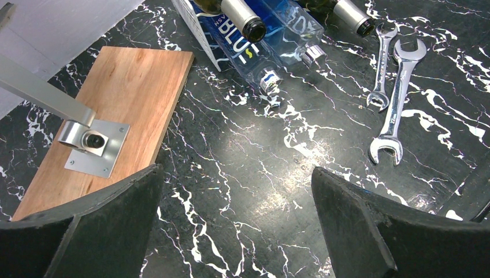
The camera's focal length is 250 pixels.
Looking at the picture, would you say the wooden board @ <132, 88> is left or right of the blue bottle @ <251, 56>?
left
To put the blue bottle @ <251, 56> where the metal bracket @ <87, 163> is, should it go right or left in the photo?
left
is the small labelled bottle @ <247, 21> left or right of the wooden board @ <132, 88> in this picture?
right
To reach where the wooden board @ <132, 88> sits, must the small labelled bottle @ <247, 21> move closer to the camera or farther from the camera?
farther
If the robot picked up the small labelled bottle @ <247, 21> and carried it to the metal bracket @ <87, 163>, would that object end up farther from the camera or closer to it than where it started?
farther
Does a 40 cm forward stroke of the gripper carry the fingertips past the blue bottle @ <251, 56>? Return a boolean.
true
